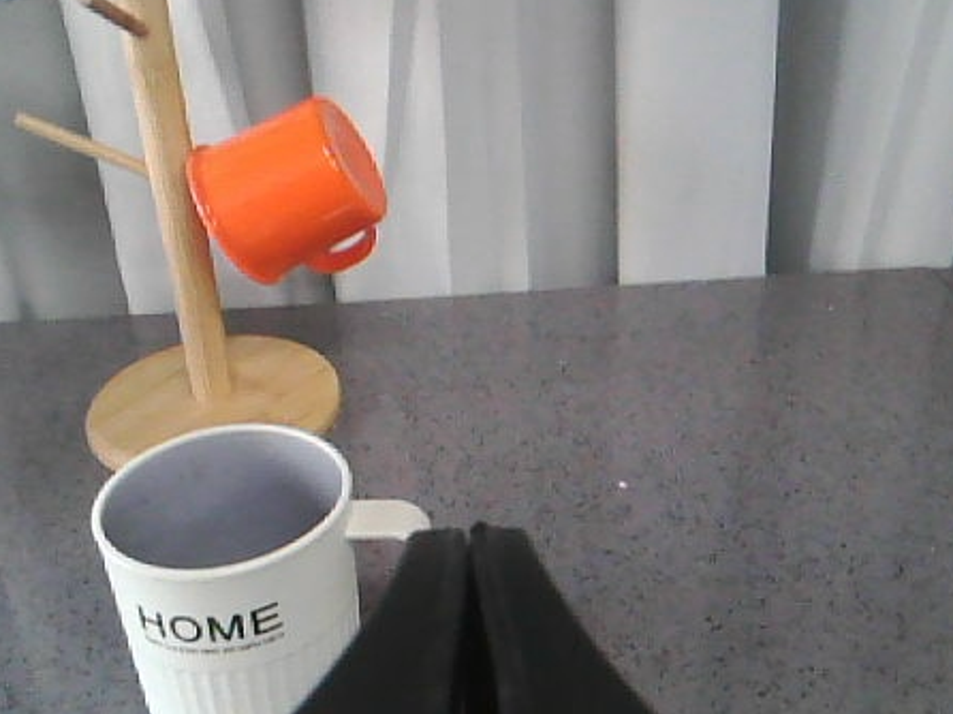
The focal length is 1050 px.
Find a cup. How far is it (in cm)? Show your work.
Location: (225, 612)
Edges: (139, 682), (322, 440)
Size in pixels = √((322 - 139)² + (682 - 440)²) = 303 px
True size ≈ 10.0 cm
Distance from the camera = focal length × true size / size in pixels = 1050 × 10.0 / 303 = 34.7 cm
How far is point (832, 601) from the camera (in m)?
0.427
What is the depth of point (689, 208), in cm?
64.9
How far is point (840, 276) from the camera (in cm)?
67.3
